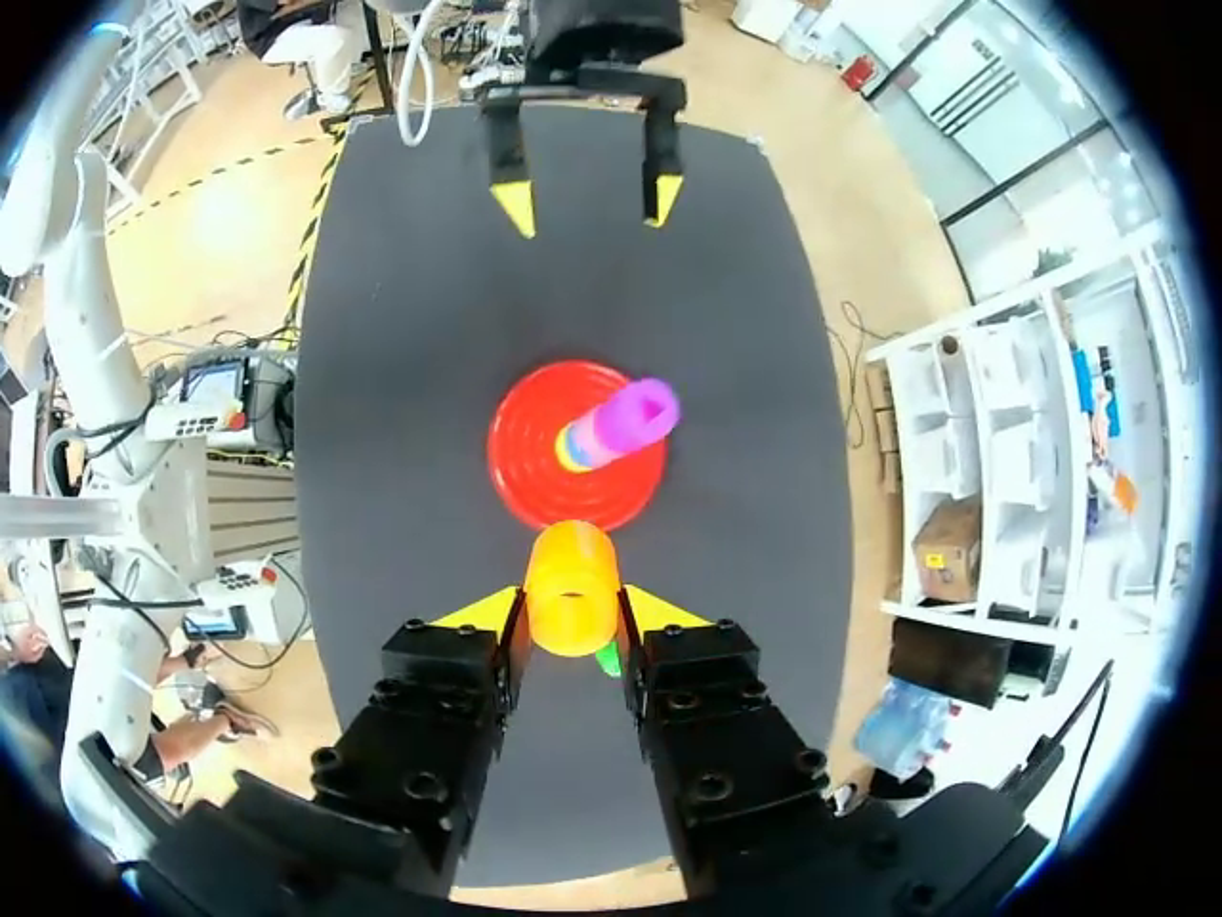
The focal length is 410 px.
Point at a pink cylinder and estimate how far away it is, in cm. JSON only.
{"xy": [638, 415], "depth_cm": 20.1}
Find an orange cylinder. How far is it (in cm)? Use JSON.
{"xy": [569, 572], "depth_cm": 10.0}
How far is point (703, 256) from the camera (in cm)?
46.1
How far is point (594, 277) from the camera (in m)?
0.43
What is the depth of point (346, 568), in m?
0.34
